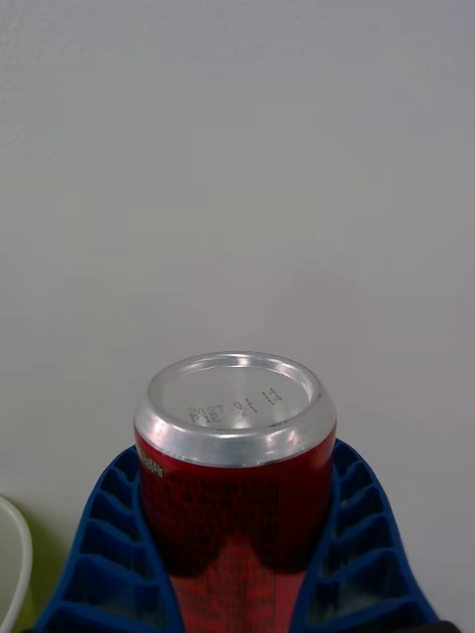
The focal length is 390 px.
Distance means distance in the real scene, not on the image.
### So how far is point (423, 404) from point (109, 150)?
8.3 inches

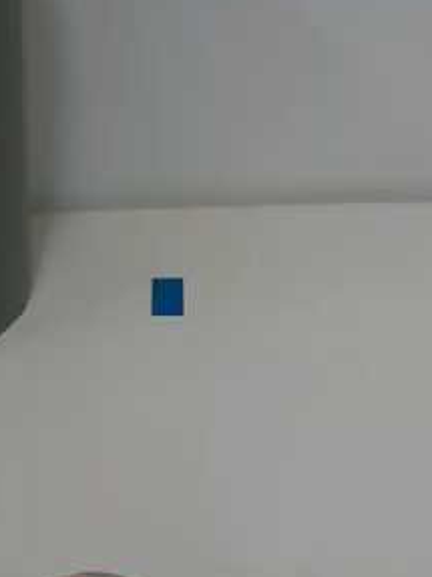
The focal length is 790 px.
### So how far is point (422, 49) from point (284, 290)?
6.6 inches

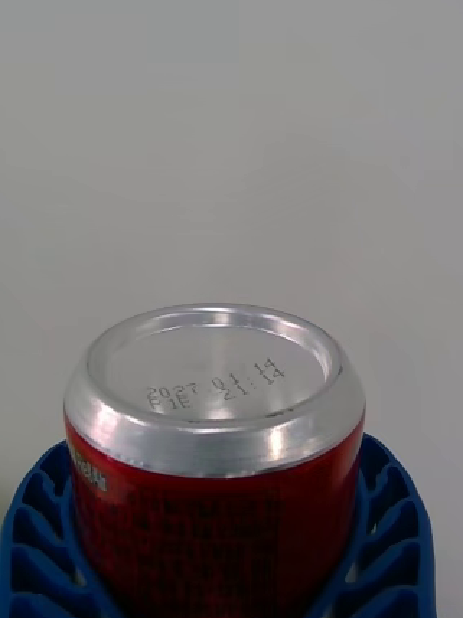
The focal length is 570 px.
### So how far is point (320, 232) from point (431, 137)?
2.3 inches

